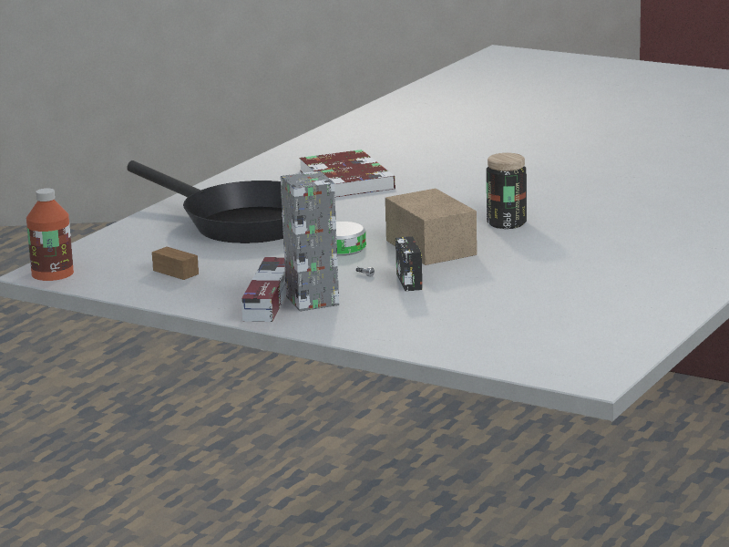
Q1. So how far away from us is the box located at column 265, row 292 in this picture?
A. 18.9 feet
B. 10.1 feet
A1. B.

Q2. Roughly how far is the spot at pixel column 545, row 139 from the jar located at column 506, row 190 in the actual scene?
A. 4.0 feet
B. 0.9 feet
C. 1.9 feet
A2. C.

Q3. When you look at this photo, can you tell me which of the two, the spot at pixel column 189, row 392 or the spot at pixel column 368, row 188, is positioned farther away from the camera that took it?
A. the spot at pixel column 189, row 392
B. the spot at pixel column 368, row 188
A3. A.

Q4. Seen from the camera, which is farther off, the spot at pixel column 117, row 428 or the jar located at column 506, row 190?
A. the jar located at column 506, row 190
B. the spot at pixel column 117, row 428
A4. B.

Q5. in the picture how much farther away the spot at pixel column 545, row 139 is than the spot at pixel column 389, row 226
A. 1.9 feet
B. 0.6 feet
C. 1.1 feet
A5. A.

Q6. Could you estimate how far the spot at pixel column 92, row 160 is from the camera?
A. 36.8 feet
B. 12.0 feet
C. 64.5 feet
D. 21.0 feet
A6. D.

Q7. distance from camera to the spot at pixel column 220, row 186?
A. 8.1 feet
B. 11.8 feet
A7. B.

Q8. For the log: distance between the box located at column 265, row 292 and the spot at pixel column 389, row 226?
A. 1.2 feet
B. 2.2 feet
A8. A.

